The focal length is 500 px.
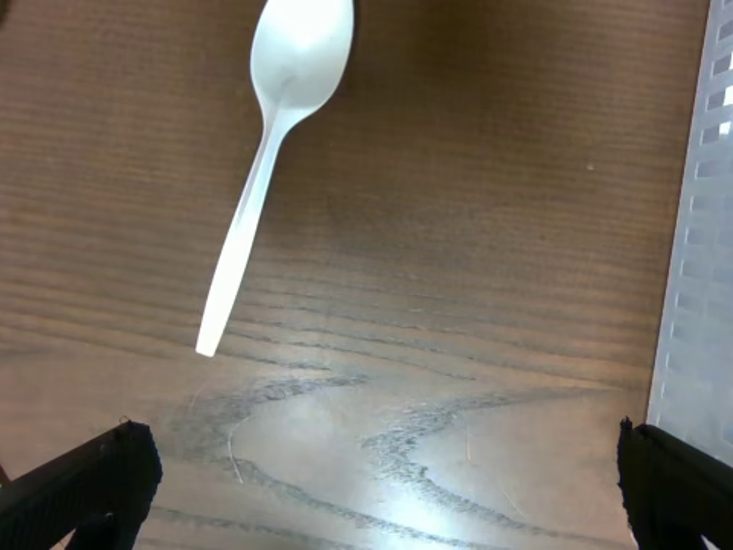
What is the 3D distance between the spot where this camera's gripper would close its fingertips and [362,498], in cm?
15.1

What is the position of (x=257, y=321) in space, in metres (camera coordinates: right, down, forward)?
(-0.048, 0.020, 0.219)

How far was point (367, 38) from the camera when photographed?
0.669ft

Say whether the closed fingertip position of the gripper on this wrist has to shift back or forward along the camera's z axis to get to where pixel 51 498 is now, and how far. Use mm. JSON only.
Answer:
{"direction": "back", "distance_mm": 25}

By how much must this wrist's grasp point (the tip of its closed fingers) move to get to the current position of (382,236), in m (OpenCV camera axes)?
(0.005, -0.051, 0.119)

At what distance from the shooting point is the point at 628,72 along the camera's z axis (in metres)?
0.208

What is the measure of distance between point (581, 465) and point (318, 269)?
0.152 meters

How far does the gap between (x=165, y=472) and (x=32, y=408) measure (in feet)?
0.212

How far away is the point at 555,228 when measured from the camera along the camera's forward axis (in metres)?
0.214

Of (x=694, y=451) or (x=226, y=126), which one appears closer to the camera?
(x=694, y=451)

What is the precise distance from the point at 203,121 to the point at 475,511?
21.2 cm

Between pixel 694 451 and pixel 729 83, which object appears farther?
pixel 729 83

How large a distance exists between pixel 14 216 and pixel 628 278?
0.267 metres

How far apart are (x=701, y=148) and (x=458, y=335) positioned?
0.420 feet

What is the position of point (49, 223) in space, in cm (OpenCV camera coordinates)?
(-13.4, -2.2, 21.3)

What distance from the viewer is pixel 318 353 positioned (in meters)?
0.221

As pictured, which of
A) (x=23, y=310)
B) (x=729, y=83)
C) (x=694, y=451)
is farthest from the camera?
(x=23, y=310)

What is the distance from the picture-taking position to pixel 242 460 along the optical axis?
226mm

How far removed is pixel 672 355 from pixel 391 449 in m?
0.130

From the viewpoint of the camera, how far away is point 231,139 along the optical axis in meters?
0.209

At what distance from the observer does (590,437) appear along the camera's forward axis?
0.226 metres

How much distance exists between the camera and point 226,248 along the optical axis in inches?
8.44

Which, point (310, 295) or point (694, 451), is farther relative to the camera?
point (310, 295)

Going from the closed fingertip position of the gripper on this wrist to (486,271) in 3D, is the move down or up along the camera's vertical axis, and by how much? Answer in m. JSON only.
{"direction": "up", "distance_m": 0.036}

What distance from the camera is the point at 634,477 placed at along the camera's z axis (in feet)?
0.285

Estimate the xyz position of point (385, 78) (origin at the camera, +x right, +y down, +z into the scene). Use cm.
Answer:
(0.8, -8.2, 20.6)

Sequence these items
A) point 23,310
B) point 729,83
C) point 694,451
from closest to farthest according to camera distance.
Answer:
point 694,451 < point 729,83 < point 23,310
